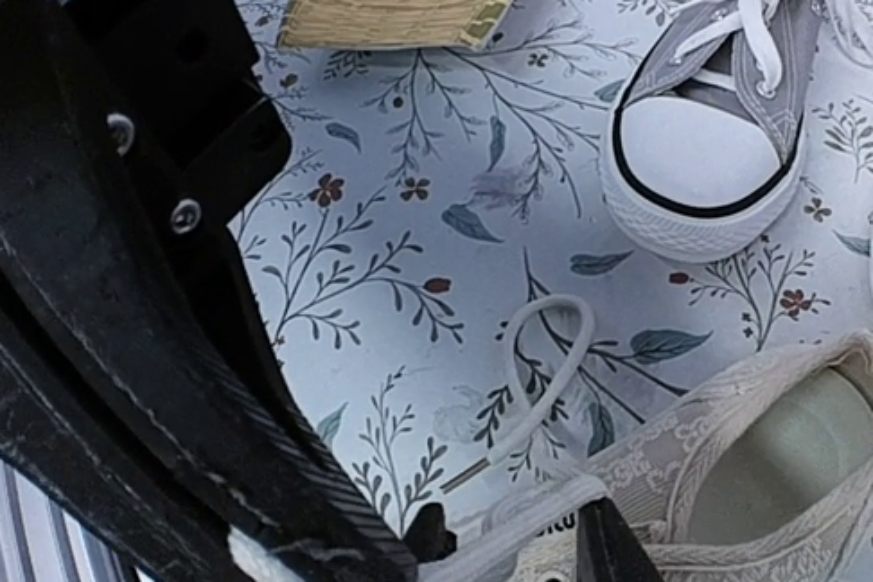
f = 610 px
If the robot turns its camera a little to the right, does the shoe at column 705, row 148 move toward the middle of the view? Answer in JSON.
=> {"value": "yes"}
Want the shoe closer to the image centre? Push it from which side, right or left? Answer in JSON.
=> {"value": "right"}
